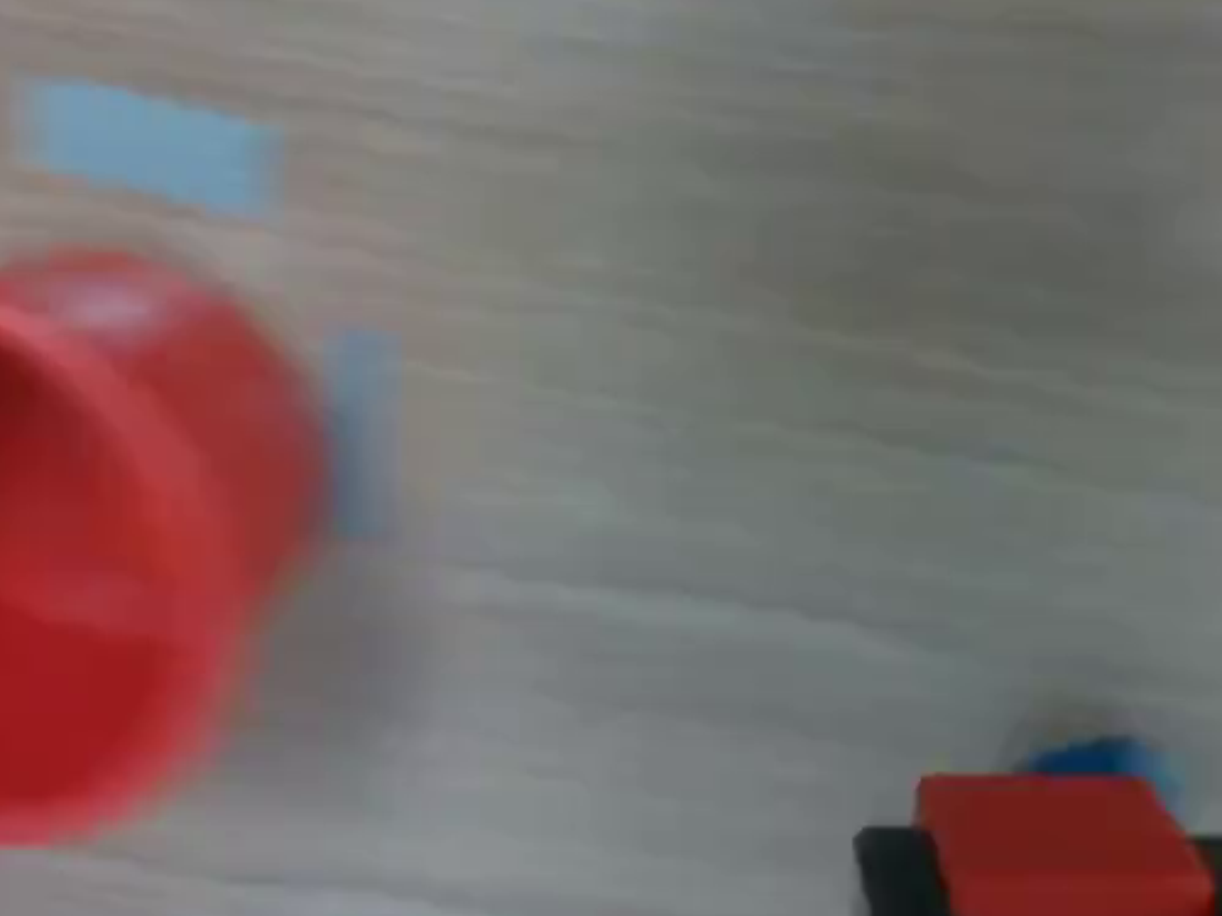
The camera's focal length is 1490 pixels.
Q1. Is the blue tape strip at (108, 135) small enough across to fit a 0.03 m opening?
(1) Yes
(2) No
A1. 1

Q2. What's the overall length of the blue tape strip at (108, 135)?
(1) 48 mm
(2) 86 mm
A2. 1

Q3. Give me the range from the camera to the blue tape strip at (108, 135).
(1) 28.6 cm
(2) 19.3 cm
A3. 1

